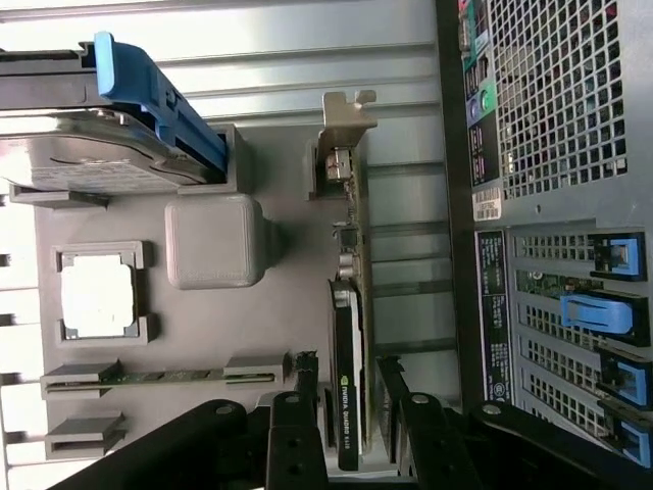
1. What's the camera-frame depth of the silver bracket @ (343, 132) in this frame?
152 millimetres
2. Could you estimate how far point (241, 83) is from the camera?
266 millimetres
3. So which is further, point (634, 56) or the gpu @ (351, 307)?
the gpu @ (351, 307)
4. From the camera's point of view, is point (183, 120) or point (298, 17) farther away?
point (298, 17)
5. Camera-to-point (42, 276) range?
260 millimetres
